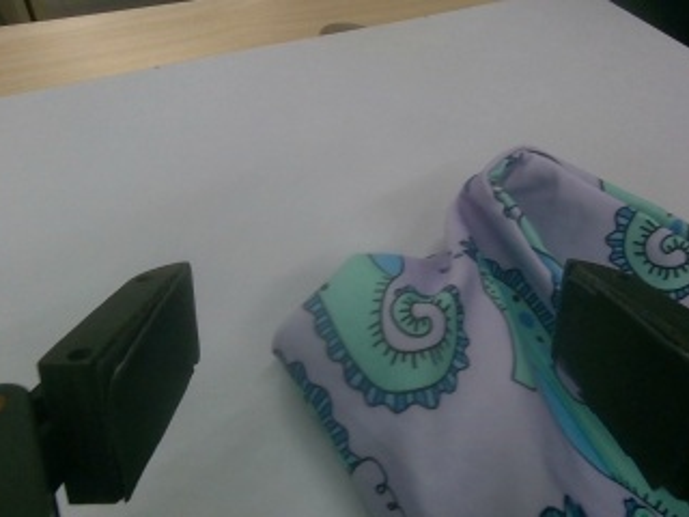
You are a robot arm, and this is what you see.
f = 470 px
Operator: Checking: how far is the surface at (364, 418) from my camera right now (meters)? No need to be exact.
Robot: 0.14
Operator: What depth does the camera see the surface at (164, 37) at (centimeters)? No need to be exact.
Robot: 30
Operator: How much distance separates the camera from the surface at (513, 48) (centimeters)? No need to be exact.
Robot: 33
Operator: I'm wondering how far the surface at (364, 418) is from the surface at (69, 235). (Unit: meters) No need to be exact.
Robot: 0.13
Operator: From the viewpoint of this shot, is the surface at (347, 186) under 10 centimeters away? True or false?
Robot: false
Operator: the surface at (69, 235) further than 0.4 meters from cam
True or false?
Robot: false
